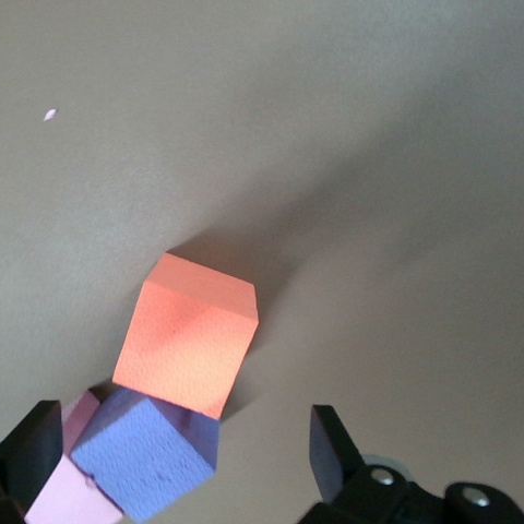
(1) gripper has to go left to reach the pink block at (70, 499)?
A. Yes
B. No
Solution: A
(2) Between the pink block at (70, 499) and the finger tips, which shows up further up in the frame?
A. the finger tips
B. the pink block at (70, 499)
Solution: A
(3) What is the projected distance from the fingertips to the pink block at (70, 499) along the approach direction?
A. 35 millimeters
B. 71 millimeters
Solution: B
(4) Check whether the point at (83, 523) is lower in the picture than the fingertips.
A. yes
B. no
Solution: A
